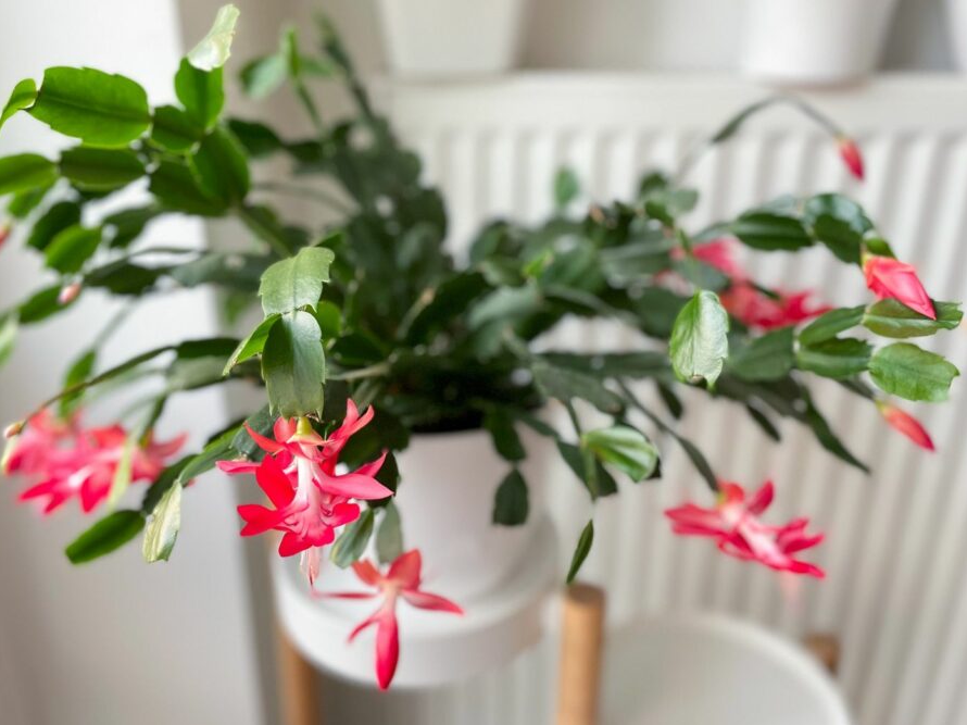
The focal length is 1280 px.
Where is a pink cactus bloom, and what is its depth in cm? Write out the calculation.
Pixel: (308, 485)
Edge pixels: (278, 550), (352, 401)
Size in pixels = √((352 - 278)² + (550 - 401)²) = 166 px
Real size ≈ 6.8 cm
Depth = focal length × real size / size in pixels = 1280 × 6.8 / 166 = 52.4 cm
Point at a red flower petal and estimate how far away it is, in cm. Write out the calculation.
Pixel: (387, 647)
Edge pixels: (385, 688), (389, 605)
Size in pixels = √((389 - 385)² + (688 - 605)²) = 83 px
Real size ≈ 3.7 cm
Depth = focal length × real size / size in pixels = 1280 × 3.7 / 83 = 57.1 cm
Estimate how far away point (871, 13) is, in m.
0.861
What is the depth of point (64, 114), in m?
0.563
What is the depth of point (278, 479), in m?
0.520
